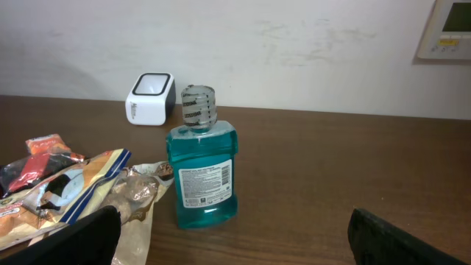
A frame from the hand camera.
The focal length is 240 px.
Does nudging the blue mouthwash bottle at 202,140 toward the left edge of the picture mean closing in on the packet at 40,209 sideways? yes
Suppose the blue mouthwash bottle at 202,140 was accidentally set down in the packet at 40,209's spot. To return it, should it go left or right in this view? right
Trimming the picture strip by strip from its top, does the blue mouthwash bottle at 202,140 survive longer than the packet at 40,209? no
